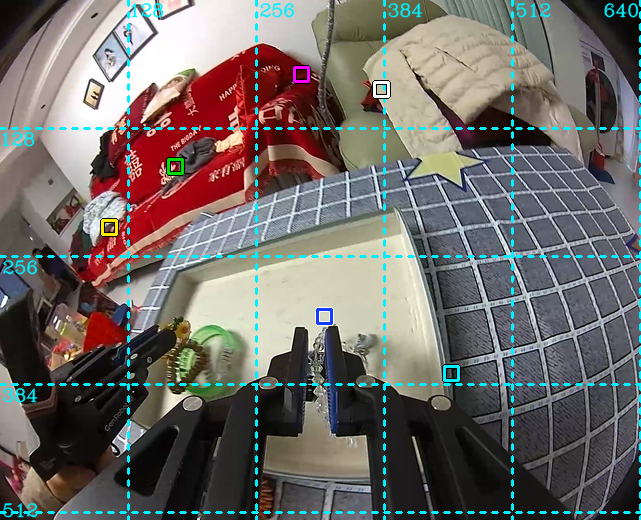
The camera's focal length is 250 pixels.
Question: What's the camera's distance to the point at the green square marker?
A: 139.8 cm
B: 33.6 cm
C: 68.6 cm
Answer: A

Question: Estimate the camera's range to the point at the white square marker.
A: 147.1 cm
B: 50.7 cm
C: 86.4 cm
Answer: B

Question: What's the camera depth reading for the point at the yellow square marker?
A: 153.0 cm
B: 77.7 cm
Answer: A

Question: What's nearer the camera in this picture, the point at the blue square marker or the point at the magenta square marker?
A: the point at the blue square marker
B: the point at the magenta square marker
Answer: A

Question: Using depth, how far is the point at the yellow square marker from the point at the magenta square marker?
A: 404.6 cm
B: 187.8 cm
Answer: B

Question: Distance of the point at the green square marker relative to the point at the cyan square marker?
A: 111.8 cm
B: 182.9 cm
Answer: B

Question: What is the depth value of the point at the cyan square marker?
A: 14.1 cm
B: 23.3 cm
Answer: A

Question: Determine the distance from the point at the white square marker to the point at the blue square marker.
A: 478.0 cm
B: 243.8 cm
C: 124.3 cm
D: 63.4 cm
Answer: D

